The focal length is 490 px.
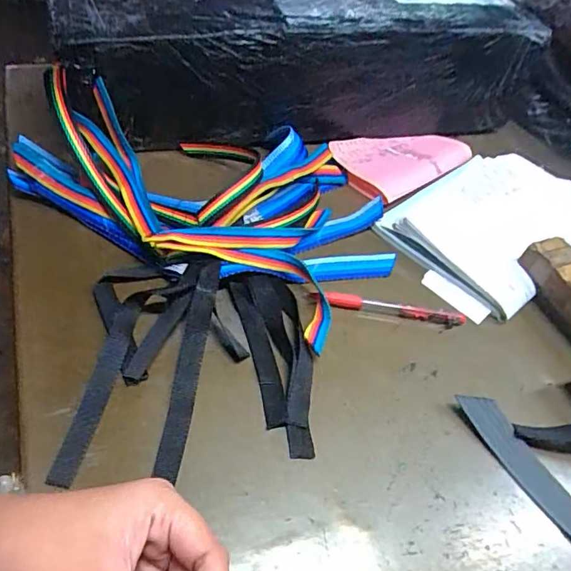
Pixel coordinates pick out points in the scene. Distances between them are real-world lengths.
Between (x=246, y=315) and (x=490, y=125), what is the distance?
43.3 cm

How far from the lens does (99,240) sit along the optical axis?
1.435 feet

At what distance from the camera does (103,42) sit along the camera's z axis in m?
0.460

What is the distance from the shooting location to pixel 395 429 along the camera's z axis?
1.152ft

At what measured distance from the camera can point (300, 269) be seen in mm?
428

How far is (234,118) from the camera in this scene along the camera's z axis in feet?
1.766

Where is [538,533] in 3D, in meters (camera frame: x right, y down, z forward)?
(0.163, 0.161, 0.318)

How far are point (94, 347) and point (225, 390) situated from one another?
10.4 cm

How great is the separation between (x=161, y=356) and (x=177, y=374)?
0.71 inches

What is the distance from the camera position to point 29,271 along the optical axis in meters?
0.402

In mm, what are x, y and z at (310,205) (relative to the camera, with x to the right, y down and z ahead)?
(22, -73, 473)

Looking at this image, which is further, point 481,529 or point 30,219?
point 30,219

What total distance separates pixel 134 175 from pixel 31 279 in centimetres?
15.0

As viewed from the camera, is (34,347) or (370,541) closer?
(370,541)

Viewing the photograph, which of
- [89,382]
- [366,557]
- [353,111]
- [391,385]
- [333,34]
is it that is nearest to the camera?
[366,557]

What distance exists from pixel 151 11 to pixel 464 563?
50.5cm

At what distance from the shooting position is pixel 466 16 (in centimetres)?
53.4

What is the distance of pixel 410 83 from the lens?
55.1cm

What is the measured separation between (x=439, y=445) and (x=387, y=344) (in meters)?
0.090

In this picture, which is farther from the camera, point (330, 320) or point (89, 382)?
point (330, 320)

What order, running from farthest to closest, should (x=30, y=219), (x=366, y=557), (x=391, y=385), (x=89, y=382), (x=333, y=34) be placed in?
(x=333, y=34) > (x=30, y=219) > (x=391, y=385) > (x=89, y=382) > (x=366, y=557)

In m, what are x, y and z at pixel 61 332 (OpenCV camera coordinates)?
(-0.168, 0.036, 0.360)

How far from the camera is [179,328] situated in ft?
1.209
